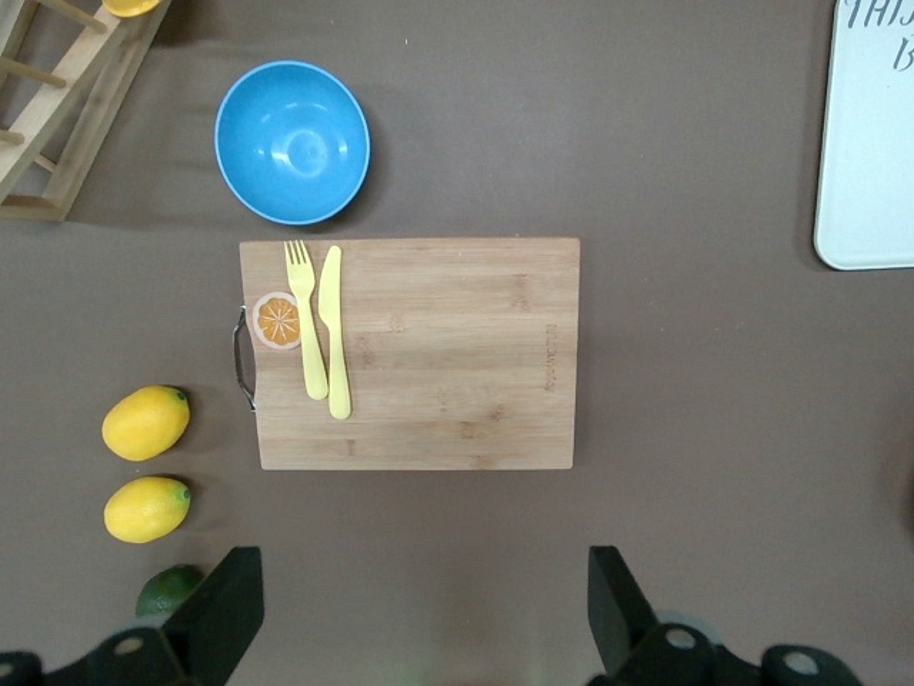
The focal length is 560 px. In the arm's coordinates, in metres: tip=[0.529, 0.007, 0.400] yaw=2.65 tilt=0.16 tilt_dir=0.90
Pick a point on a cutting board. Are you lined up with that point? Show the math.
Cutting board: pixel (461, 325)
Where the gripper would land: (461, 313)
Error right in the picture ≈ -0.001 m
Error up in the picture ≈ -0.012 m
Picture right, in the arm's axes = (cos(yaw), sin(yaw)) = (cos(2.65), sin(2.65)) = (-0.882, 0.472)
Picture up, in the arm's axes = (-sin(yaw), cos(yaw)) = (-0.472, -0.882)
Move = error right × picture right + error up × picture up = -0.001 × (-0.882, 0.472) + (-0.012) × (-0.472, -0.882) = (0.007, 0.010) m
Target = tip + move = (0.529, 0.007) + (0.007, 0.010) = (0.536, 0.017) m
Distance to move = √(0.007² + 0.010²) = 0.012 m
Lined up (within 0.02 m)? 0.012 < 0.02, so yes
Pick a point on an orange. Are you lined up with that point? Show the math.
Orange: pixel (274, 317)
Where the gripper would land: (461, 313)
Error right in the picture ≈ -0.184 m
Error up in the picture ≈ -0.001 m
Picture right, in the arm's axes = (cos(yaw), sin(yaw)) = (cos(2.65), sin(2.65)) = (-0.882, 0.472)
Picture up, in the arm's axes = (-sin(yaw), cos(yaw)) = (-0.472, -0.882)
Move = error right × picture right + error up × picture up = -0.184 × (-0.882, 0.472) + (-0.001) × (-0.472, -0.882) = (0.163, -0.086) m
Target = tip + move = (0.529, 0.007) + (0.163, -0.086) = (0.692, -0.079) m
Distance to move = √(0.163² + (-0.086)²) = 0.184 m
Lined up (within 0.02 m)? 0.184 ≥ 0.02, so no
